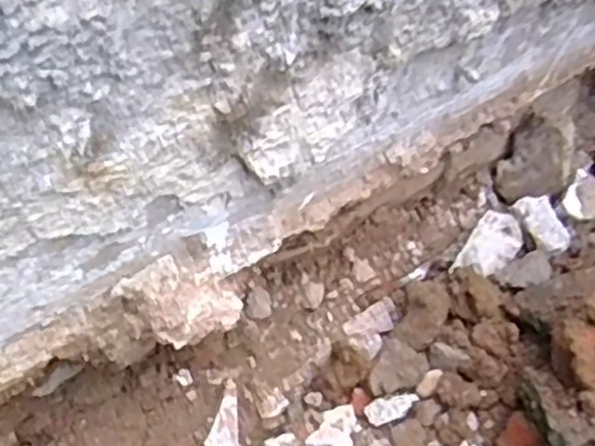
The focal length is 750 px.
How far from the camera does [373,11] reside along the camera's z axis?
0.515m

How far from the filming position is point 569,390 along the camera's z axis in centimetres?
61.3

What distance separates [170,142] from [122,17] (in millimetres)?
96

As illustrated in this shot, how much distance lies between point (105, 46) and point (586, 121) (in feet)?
2.849

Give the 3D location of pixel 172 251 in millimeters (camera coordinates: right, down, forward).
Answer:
(-90, 20, 541)

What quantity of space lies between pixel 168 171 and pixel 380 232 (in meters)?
0.388

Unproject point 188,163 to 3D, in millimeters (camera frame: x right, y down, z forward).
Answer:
(-71, -39, 490)

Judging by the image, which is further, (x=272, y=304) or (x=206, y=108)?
(x=272, y=304)

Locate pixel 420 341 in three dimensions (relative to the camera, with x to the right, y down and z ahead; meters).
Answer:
(0.120, 0.115, 0.738)

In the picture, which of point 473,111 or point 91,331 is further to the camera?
point 473,111

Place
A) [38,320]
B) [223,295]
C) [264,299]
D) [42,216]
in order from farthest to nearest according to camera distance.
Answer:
[264,299] > [223,295] > [38,320] > [42,216]

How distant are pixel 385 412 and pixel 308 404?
0.238ft

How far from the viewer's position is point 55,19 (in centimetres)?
35.6

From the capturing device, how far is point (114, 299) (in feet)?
1.718

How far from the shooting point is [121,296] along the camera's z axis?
1.705ft

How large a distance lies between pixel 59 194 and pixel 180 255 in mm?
135

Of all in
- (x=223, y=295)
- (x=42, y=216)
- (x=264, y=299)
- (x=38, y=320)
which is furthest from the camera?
(x=264, y=299)

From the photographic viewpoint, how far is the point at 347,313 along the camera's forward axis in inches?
30.51

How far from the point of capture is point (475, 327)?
733mm

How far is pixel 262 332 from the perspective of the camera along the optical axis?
2.307 feet

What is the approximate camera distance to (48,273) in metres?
0.467

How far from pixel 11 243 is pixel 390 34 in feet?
0.997

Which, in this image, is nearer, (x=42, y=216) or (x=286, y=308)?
(x=42, y=216)
